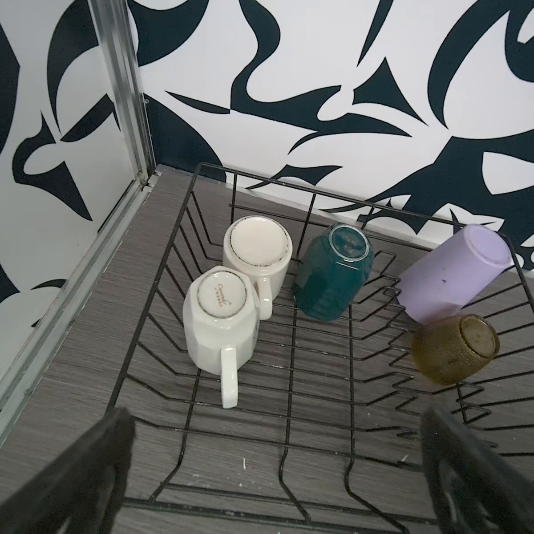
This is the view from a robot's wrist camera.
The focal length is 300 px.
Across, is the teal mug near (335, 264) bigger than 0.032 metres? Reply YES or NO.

YES

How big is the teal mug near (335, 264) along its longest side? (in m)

0.126 metres

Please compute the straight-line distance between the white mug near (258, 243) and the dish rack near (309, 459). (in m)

0.231 metres

